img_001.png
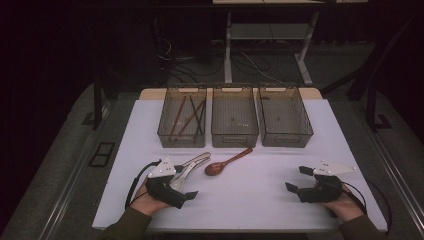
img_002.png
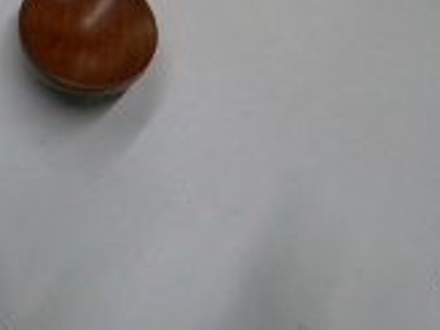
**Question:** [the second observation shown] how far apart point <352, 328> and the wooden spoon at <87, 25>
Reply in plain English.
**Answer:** 10.8cm or so.

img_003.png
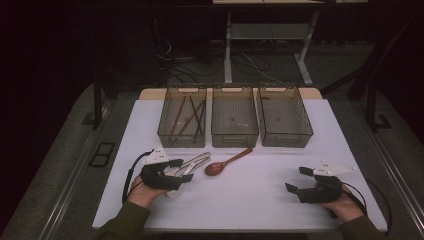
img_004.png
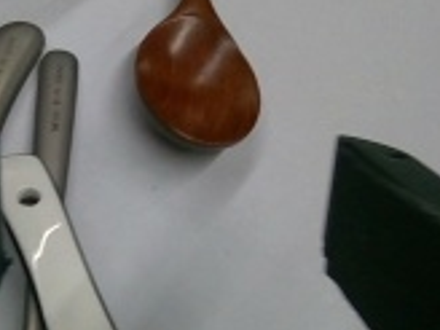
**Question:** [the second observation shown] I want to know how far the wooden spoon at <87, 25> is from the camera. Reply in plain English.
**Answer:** Somewhere near 16.6cm.

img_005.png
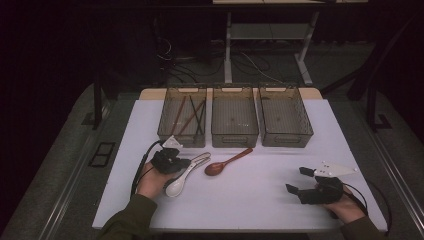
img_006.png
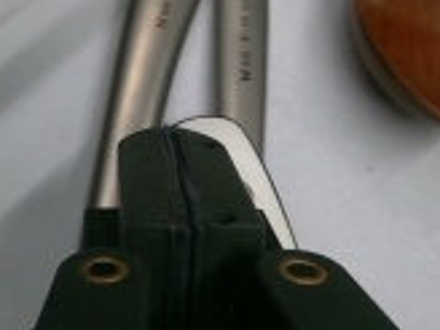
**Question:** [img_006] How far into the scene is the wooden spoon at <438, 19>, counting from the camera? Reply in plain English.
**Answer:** About 14.2cm from the camera.

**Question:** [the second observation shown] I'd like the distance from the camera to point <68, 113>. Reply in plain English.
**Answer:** It's 16.5cm away.

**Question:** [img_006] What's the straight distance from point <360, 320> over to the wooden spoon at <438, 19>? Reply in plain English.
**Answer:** Around 9.8cm.

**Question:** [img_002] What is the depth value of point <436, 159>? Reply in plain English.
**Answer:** About 19.1cm from the camera.

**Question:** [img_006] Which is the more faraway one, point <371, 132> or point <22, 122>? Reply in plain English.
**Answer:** Looks like point <371, 132>.

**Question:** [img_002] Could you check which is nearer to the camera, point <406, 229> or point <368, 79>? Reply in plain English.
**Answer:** Point <406, 229> is the nearer one.

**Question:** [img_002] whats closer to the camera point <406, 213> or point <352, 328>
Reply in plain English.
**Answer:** Should be point <352, 328>.

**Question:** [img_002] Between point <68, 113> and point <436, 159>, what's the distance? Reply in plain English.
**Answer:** Just about 11.2cm.

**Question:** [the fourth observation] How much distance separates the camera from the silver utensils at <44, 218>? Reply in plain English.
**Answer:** 14.1cm or so.

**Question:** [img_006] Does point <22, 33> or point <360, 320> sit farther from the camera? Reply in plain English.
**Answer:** Point <22, 33> is farther.

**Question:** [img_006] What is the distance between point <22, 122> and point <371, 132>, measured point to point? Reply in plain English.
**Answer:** Straight line: 8.0cm.

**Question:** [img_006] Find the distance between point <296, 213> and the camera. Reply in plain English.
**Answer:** Its depth is about 13.1cm.

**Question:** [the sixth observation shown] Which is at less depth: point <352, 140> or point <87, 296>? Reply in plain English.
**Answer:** Point <87, 296>, it seems.

